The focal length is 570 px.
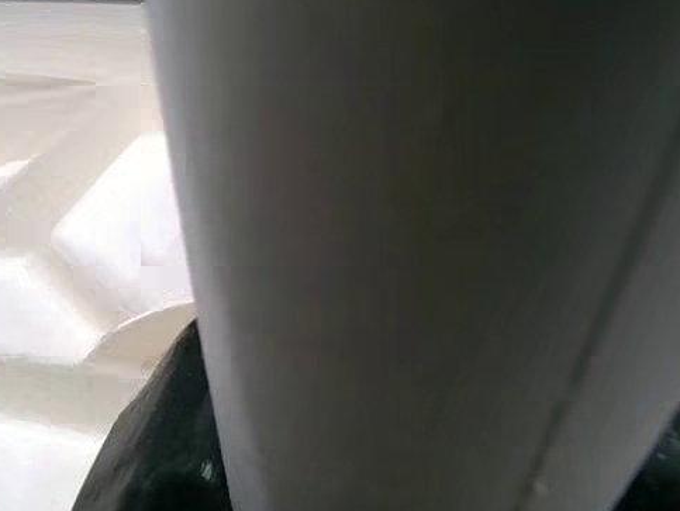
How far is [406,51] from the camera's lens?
0.044 m

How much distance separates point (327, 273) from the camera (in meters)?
0.054

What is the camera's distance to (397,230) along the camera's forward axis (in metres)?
0.050

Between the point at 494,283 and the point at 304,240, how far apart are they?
18mm

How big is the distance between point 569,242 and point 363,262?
0.018m

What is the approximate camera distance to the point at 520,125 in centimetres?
4.5

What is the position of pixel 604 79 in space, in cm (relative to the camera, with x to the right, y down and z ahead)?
(2.0, -1.4, 4.4)

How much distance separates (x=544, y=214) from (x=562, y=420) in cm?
2.4

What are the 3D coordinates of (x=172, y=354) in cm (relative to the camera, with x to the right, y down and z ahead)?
(-2.0, 1.2, 7.0)

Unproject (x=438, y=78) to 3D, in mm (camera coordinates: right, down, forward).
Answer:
(8, -14, 44)

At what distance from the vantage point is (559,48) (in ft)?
0.140

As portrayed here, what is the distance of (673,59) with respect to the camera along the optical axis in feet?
0.145

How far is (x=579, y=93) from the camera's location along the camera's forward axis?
0.145ft

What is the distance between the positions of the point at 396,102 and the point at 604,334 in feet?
0.101

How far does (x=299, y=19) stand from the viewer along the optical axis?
0.046 m

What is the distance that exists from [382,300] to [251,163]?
0.018 metres

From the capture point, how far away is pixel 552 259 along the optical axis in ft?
0.166
